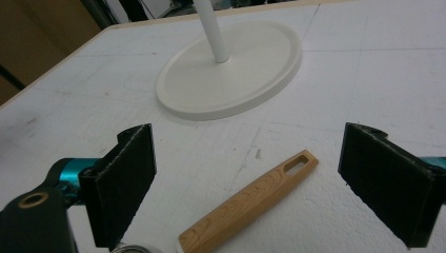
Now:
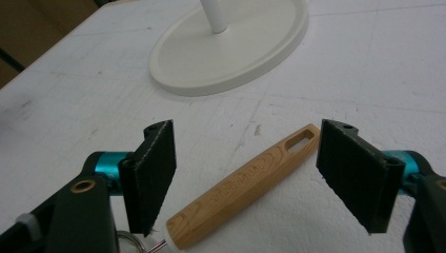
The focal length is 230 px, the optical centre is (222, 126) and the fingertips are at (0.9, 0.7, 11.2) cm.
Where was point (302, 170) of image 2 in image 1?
[298, 190]
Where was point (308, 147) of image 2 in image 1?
[303, 170]
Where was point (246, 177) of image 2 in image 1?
[250, 196]
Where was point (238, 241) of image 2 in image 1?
out of view
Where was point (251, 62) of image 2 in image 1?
[252, 92]
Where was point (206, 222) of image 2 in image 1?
[215, 237]
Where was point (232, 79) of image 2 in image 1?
[235, 106]
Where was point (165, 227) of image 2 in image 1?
[178, 241]
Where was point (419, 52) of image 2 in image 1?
[395, 89]
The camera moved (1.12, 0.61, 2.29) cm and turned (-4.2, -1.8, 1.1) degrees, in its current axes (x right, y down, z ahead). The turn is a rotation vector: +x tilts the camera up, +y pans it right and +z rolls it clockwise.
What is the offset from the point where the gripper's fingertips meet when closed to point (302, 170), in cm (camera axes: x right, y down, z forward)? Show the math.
Same point in image 1: (298, 190)
Lens distortion: small
With the camera's turn undone = (298, 190) rotated by (4.2, 1.8, -1.1) degrees = (306, 171)
Parallax in x = 306 - 302 = 4 px, too small to triangulate
Estimated depth ≈ 15.3 cm
Right of the camera = (x - centre x) * depth / focal length = (302 - 222) * 15.3 / 230 = 5.3 cm
Down from the camera = (y - centre y) * depth / focal length = (170 - 126) * 15.3 / 230 = 2.9 cm
From the fingertips = (right, down, depth) - fingertips = (5.3, 2.9, 15.3) - (0.9, 0.7, 11.2) = (4.4, 2.2, 4.1) cm
Between the fingers? no
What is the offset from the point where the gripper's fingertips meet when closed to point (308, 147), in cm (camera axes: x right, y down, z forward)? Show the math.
Same point in image 1: (303, 170)
Lens distortion: small
With the camera's turn undone = (303, 170) rotated by (4.2, 1.8, -1.1) degrees = (311, 152)
Parallax in y = 152 - 147 = 5 px, too small to triangulate
Estimated depth ≈ 15.3 cm
Right of the camera = (x - centre x) * depth / focal length = (308 - 222) * 15.3 / 230 = 5.7 cm
Down from the camera = (y - centre y) * depth / focal length = (147 - 126) * 15.3 / 230 = 1.4 cm
From the fingertips = (right, down, depth) - fingertips = (5.7, 1.4, 15.3) - (0.9, 0.7, 11.2) = (4.8, 0.7, 4.1) cm
Between the fingers? no
